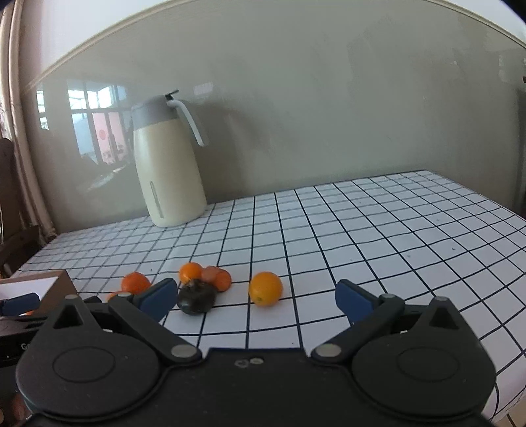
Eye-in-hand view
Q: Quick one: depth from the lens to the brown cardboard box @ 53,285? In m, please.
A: 0.249 metres
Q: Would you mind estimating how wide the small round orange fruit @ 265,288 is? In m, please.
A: 0.033 metres
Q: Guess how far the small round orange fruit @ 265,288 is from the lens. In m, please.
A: 0.229 metres
